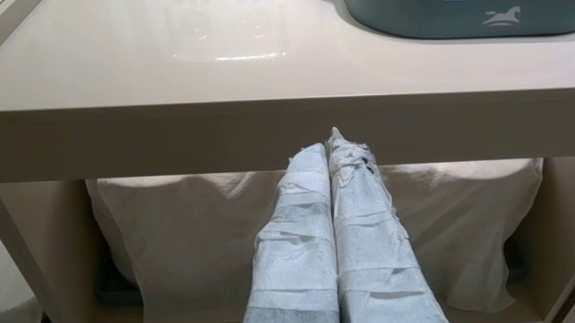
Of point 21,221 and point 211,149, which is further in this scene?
point 21,221

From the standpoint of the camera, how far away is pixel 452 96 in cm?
49.7

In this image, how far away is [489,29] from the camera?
1.933 ft

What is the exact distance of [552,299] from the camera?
0.804 metres

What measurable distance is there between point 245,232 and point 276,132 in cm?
30.0

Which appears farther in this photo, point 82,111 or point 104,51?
point 104,51

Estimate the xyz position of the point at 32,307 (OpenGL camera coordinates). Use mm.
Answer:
(-436, -250, -785)

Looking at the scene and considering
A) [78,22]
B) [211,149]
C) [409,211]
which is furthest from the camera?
[409,211]

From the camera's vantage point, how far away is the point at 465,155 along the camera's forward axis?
1.816 feet

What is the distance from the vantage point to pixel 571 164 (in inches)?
29.06

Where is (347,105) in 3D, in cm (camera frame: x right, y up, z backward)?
(6.3, 5.9, -49.7)

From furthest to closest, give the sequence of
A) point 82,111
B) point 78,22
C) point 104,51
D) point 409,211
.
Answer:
point 409,211 → point 78,22 → point 104,51 → point 82,111

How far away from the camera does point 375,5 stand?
0.597 m

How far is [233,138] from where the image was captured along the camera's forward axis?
0.519 meters

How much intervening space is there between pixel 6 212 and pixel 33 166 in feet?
0.360

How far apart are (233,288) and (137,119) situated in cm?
44.7

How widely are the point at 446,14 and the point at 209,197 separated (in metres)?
0.422

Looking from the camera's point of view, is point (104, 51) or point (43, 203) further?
point (43, 203)

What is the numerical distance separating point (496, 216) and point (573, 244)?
0.128m

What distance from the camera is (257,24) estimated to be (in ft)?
2.092

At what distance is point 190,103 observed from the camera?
1.595 ft

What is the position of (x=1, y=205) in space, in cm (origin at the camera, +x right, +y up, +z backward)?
(-36.0, -5.6, -58.4)

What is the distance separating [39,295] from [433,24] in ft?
2.243
